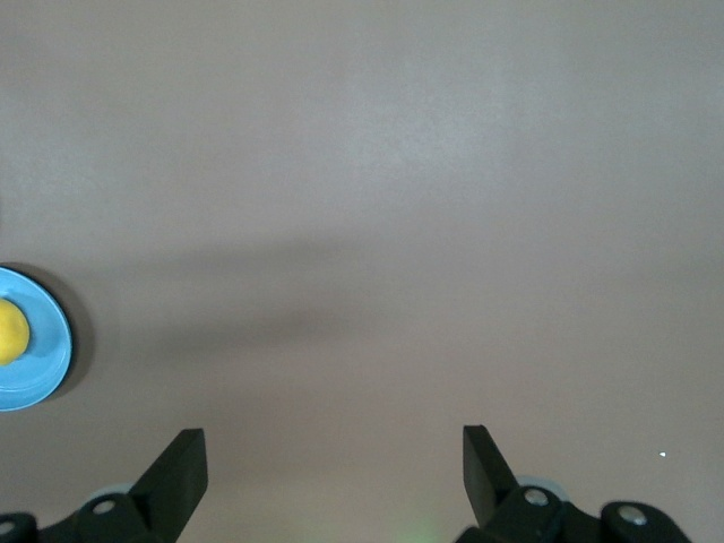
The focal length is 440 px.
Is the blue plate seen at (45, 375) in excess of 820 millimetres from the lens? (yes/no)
no
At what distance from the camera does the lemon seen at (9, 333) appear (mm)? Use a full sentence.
From the lens, the lemon seen at (9, 333) is about 530 millimetres away.
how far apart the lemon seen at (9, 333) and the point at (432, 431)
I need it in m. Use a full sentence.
Measured in 3D, the distance from the lemon seen at (9, 333) to the point at (432, 431) is 0.562 metres.
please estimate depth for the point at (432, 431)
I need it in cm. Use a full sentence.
The estimated depth of the point at (432, 431) from the camera is 62.6 centimetres.
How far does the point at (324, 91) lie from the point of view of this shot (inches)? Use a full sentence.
The z-distance from the camera to the point at (324, 91) is 21.0 inches.
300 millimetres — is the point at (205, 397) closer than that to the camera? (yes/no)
no
